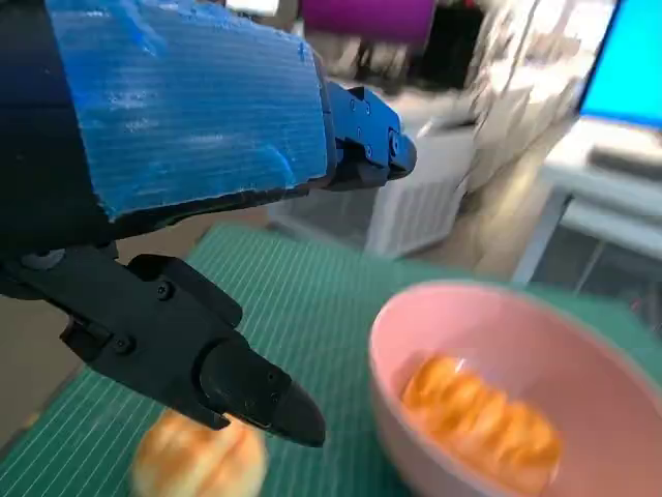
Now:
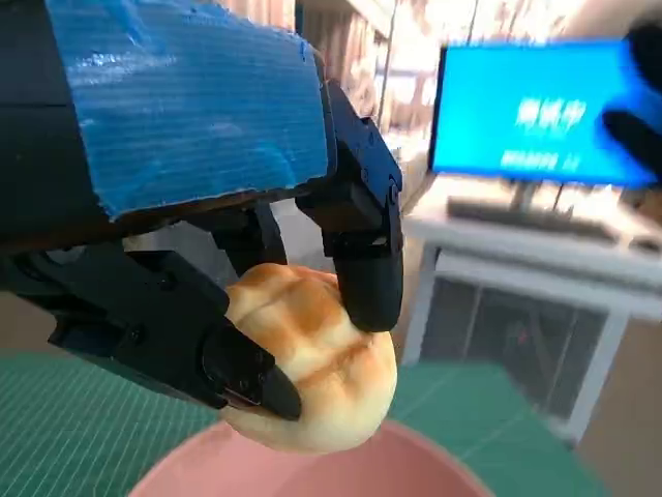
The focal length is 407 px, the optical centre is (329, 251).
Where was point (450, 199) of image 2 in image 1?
[595, 146]
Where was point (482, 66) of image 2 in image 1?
out of view
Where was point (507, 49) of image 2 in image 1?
out of view
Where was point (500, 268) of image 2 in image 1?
[635, 226]
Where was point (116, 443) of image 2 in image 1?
[315, 296]
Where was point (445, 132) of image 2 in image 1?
[607, 71]
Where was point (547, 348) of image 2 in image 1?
out of view
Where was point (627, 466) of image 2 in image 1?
out of view
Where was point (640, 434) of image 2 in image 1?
out of view
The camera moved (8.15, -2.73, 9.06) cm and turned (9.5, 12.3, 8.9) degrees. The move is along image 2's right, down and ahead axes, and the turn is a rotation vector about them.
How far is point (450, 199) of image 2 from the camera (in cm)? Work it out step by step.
In image 1: (595, 146)
Lens distortion: small
Without the rotation = (595, 146) rotated by (-9.5, -12.3, -8.9) degrees = (467, 194)
Disparity in x = 467 - 450 = 17 px
Pixels from centre = 467 - 329 = 138 px
Depth = (focal length * move right - pixels from centre * move ahead) / disparity = (407 * 8.15 - 138 * 9.06) / 17 = (3317.05 - 1250.28) / 17 = 2066.77 / 17 = 121.6 cm
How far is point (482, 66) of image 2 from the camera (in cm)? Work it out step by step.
In image 1: out of view, so can't triangulate
Depth ≈ 103.6 cm
